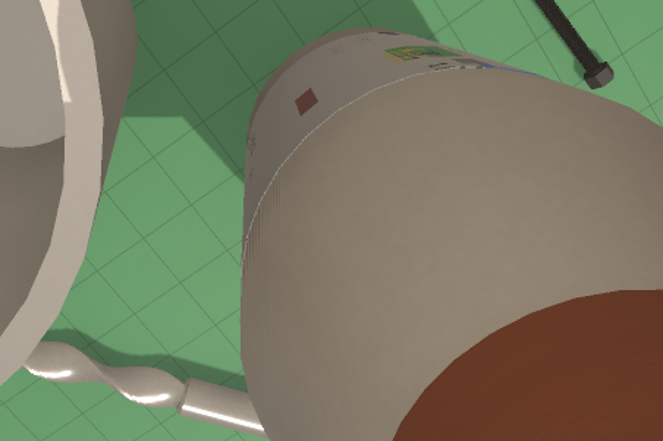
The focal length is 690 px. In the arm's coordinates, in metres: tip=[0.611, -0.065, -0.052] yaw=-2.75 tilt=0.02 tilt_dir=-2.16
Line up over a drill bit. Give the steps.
Drill bit: at (148, 387)
Spot straight below the gripper: (261, 352)
Gap right in the image ≈ -0.024 m
Gap up in the image ≈ -0.005 m
Image right, in the arm's axes = (cos(yaw), sin(yaw)) = (cos(-2.75), sin(-2.75)) = (-0.924, -0.382)
Image up, in the arm's axes = (-sin(yaw), cos(yaw)) = (0.382, -0.924)
Move = gap right · image right + gap up · image up = -0.024 · (-0.924, -0.382) + (-0.005) · (0.382, -0.924) = (0.020, 0.014) m
Target = tip + move = (0.611, -0.065) + (0.020, 0.014) = (0.631, -0.051) m
Length of the move = √(0.020² + 0.014²) = 0.024 m
Lined up before moving (within 0.02 m)? 0.024 ≥ 0.02, so no
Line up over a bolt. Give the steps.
Bolt: at (572, 40)
Spot straight below the gripper: (261, 352)
Gap right in the image ≈ 0.060 m
Gap up in the image ≈ 0.069 m
Image right, in the arm's axes = (cos(yaw), sin(yaw)) = (cos(-2.75), sin(-2.75)) = (-0.924, -0.382)
Image up, in the arm's axes = (-sin(yaw), cos(yaw)) = (0.382, -0.924)
Move = gap right · image right + gap up · image up = 0.060 · (-0.924, -0.382) + 0.069 · (0.382, -0.924) = (-0.029, -0.087) m
Target = tip + move = (0.611, -0.065) + (-0.029, -0.087) = (0.582, -0.152) m
Length of the move = √((-0.029)² + (-0.087)²) = 0.092 m
Lined up before moving (within 0.02 m)? 0.092 ≥ 0.02, so no
